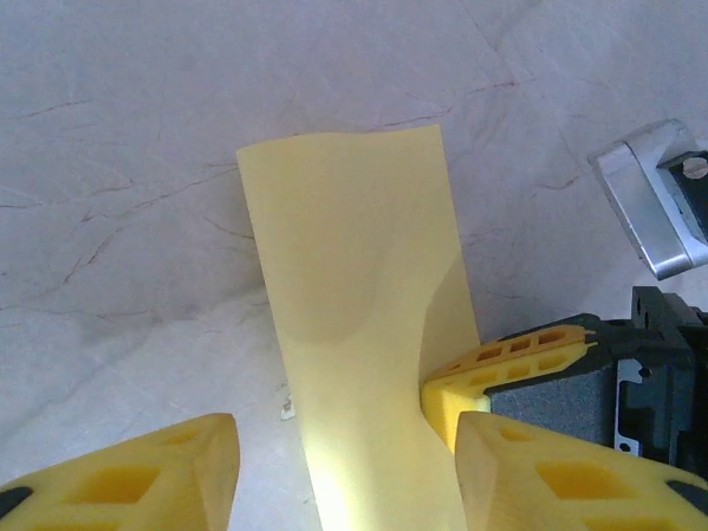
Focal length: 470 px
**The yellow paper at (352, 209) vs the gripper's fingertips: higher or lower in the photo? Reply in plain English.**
In the photo, the yellow paper at (352, 209) appears higher than the gripper's fingertips.

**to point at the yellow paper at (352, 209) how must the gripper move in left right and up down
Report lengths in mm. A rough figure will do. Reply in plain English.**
Needs 3 mm right and 15 mm up to point at the yellow paper.

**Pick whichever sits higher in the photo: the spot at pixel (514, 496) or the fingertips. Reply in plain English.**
The fingertips are higher in the photo.

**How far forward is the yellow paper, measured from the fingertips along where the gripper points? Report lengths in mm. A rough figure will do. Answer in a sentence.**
That'd be 92 mm.

